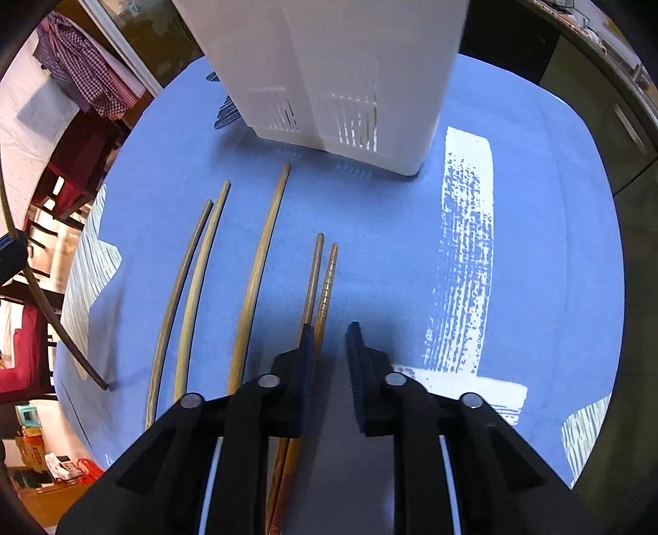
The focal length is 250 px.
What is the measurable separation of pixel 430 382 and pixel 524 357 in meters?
0.068

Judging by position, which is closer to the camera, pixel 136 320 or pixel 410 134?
pixel 410 134

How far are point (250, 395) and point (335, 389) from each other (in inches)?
2.90

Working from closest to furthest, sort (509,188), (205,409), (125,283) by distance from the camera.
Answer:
(205,409) → (509,188) → (125,283)

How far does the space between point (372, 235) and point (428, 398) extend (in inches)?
4.06

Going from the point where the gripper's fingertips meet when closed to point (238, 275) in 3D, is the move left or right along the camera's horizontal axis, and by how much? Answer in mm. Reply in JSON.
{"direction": "left", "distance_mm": 58}

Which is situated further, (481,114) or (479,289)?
(481,114)

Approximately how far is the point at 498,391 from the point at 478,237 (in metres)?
0.099

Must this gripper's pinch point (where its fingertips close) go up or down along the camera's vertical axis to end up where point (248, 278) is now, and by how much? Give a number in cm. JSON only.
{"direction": "up", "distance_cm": 3.2}

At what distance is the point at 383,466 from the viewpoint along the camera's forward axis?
11.7 cm

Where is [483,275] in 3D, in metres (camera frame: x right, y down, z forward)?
(0.096, 0.002, 0.135)

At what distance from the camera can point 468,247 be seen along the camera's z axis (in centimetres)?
14.0

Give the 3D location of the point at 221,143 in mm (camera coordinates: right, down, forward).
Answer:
(-94, -113, 190)

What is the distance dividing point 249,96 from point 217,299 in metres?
0.135

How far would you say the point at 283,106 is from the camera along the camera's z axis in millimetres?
131

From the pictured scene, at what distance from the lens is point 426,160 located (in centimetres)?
15.9

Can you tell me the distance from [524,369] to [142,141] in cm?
43.5

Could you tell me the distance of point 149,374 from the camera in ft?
0.490

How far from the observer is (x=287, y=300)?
0.487 feet

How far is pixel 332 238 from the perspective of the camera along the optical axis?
0.154 m

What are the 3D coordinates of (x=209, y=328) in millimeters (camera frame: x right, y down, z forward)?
(-77, 38, 151)

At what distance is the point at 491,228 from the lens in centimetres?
14.1

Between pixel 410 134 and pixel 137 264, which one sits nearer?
pixel 410 134

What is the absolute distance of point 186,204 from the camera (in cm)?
17.8

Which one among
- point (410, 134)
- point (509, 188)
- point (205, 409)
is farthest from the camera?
point (509, 188)

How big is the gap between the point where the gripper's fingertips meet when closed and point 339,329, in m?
0.013

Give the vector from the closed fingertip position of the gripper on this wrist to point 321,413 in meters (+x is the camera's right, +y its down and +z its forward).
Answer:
(-0.004, 0.045, 0.001)
